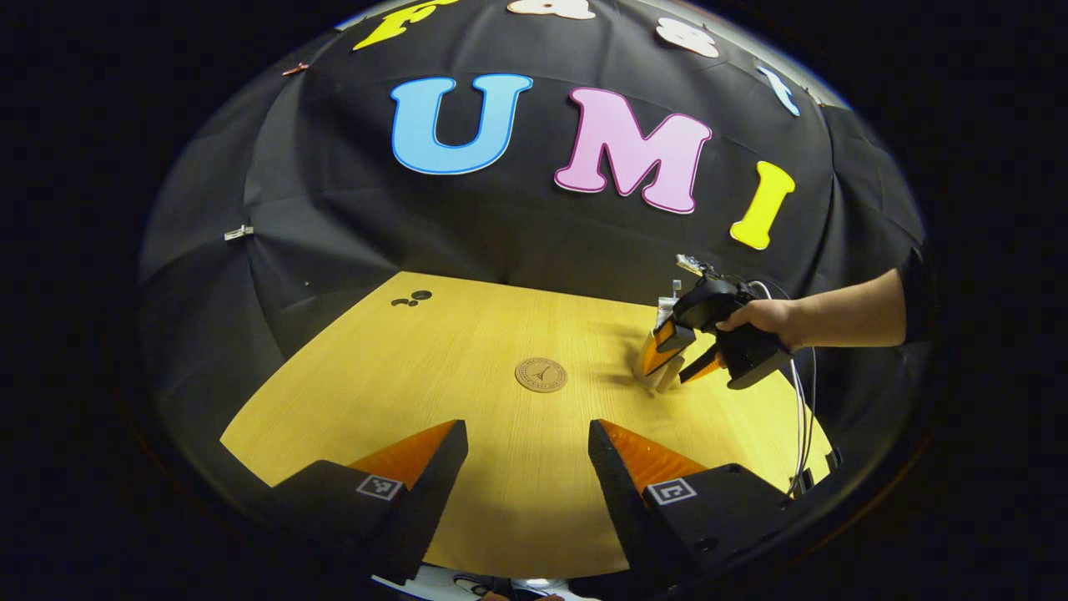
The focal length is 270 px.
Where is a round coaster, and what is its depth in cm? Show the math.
Pixel: (539, 372)
Endpoints: (515, 374), (566, 374)
Span in pixels = 566 - 515 = 51 px
Actual span ~ 8.6 cm
Distance = focal length * actual span / span in pixels = 270 * 8.6 / 51 = 45.5 cm
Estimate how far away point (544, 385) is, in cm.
41.2
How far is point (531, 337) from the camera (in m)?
0.532
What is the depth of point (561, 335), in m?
0.556
